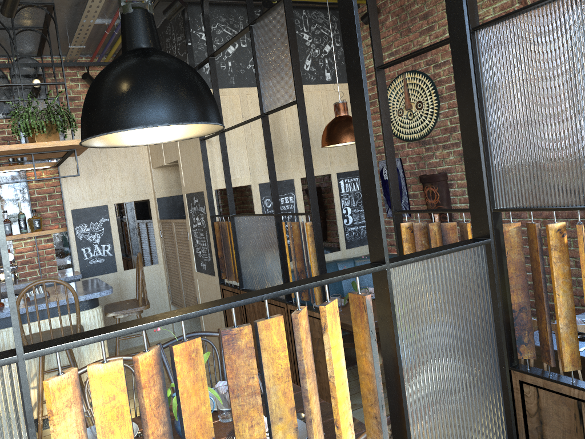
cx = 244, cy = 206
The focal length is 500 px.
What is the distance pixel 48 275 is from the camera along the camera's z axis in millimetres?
5382

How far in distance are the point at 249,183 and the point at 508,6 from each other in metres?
2.39

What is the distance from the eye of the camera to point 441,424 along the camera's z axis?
1.16 m

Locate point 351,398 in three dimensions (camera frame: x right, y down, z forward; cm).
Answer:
(78, 140, 368)

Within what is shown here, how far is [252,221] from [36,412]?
219 centimetres

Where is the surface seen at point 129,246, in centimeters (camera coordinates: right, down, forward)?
(-131, 46, 576)

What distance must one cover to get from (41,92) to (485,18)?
4.29m

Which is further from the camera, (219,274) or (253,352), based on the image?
(219,274)

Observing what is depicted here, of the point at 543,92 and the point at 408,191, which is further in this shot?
the point at 408,191

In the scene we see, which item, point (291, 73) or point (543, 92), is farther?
point (291, 73)

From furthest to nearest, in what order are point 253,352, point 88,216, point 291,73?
point 88,216 → point 291,73 → point 253,352

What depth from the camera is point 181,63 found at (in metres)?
1.75

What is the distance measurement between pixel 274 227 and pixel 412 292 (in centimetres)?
230

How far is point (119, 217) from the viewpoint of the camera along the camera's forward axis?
5720 mm

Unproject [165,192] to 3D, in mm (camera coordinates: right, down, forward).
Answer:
(-919, -165, 5871)

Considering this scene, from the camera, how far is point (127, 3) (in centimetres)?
181

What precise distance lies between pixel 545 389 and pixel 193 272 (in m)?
3.57

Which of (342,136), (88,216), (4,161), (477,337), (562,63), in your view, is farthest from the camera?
(88,216)

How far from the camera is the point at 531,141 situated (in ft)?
5.60

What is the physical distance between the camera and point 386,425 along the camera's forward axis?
3.50 feet

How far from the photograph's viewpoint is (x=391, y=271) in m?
1.11

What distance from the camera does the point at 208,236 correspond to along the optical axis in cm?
450

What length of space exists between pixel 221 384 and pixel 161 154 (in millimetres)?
3508
